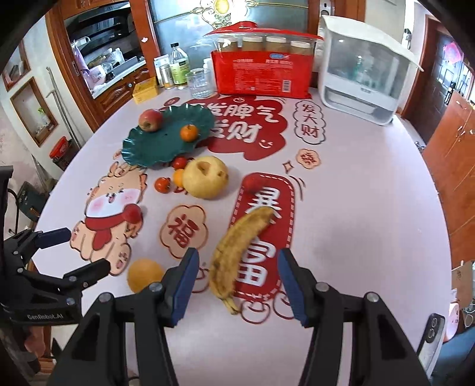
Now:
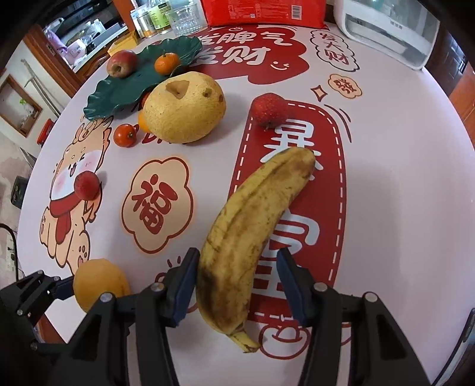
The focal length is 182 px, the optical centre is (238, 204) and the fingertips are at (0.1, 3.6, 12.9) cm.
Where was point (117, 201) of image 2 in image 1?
[156, 227]
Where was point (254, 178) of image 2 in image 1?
[240, 221]
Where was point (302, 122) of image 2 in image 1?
[272, 189]
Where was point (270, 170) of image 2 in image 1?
[247, 218]
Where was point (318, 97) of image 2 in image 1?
[286, 170]
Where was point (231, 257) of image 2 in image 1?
[227, 255]
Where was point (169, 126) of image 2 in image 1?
[198, 190]
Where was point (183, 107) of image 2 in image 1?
[207, 180]
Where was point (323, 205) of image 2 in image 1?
[278, 237]
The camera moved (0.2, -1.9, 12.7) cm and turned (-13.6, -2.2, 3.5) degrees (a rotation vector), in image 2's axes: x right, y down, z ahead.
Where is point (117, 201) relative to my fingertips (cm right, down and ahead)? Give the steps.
Match in image 1: (156, 227)
Lens distortion: too large to triangulate
Depth by eye ≈ 16.0 cm
Right of the camera ≈ -12.7 cm
Down from the camera ≈ -0.3 cm
From the fingertips = (right, down, depth) - fingertips = (-12.7, -0.3, 16.0) - (0.1, 3.6, 12.9) = (-12.8, -3.9, 3.1) cm
Would closing now pinch that exact spot? no
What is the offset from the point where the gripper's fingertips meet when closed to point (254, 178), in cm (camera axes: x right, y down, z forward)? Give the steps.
Match in image 1: (240, 221)
Lens distortion: small
With the camera's turn undone = (240, 221) rotated by (13.6, 2.2, -3.5) degrees = (247, 177)
Shift in x = 247 - 254 = -7 px, too small to triangulate
Depth by eye ≈ 11.3 cm
Right of the camera = (x - centre x) * depth / focal length = (254 - 238) * 11.3 / 182 = 1.0 cm
Down from the camera = (y - centre y) * depth / focal length = (178 - 204) * 11.3 / 182 = -1.6 cm
From the fingertips = (right, down, depth) - fingertips = (1.0, -1.6, 11.3) - (0.1, 3.6, 12.9) = (0.9, -5.2, -1.6) cm
Would closing now pinch that exact spot? no
